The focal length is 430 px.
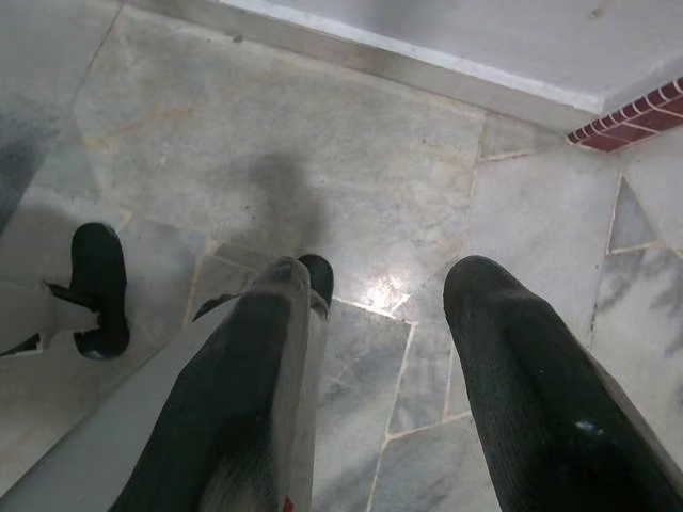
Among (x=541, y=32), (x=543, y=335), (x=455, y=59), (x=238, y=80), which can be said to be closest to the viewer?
(x=543, y=335)

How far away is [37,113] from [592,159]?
2.671ft

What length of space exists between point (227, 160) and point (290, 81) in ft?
0.482

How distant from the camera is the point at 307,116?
62.6 cm

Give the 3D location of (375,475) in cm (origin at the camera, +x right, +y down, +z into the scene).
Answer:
(5.0, 32.8, 62.8)

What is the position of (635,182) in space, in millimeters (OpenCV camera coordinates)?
(430, -99, 624)

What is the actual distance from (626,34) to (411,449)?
1.860 feet

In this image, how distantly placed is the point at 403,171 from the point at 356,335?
0.249 meters

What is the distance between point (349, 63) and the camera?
0.605m

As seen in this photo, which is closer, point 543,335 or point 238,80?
point 543,335

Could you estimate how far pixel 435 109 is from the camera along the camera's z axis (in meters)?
0.624

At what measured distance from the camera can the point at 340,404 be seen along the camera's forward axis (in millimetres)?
628

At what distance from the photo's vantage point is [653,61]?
427mm

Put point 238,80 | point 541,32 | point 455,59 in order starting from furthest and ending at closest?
point 238,80
point 455,59
point 541,32

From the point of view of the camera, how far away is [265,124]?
0.627m

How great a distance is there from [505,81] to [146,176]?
1.671 ft

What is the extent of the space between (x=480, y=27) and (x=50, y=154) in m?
0.608

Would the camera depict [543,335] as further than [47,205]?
No

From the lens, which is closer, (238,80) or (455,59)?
(455,59)

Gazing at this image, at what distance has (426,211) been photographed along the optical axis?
0.627m

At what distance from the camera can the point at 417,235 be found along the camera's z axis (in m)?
0.628

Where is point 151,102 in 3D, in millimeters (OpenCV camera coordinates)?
(-278, -216, 627)

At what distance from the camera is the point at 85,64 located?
628 millimetres
